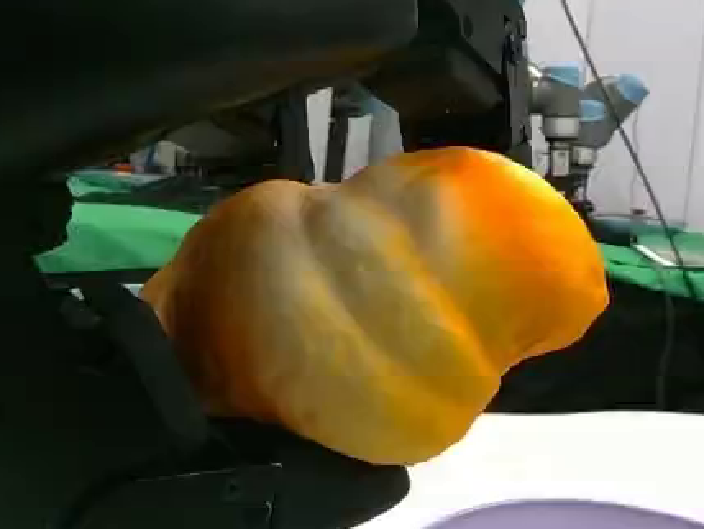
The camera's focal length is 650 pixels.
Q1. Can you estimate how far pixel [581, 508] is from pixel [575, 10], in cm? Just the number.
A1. 203

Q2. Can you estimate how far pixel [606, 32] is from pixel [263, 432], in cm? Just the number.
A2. 222

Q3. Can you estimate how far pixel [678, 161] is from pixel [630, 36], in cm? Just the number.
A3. 44

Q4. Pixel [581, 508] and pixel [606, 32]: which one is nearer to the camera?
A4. pixel [581, 508]

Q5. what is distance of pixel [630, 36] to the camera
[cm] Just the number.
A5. 199

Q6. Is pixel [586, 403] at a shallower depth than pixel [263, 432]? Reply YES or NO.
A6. NO

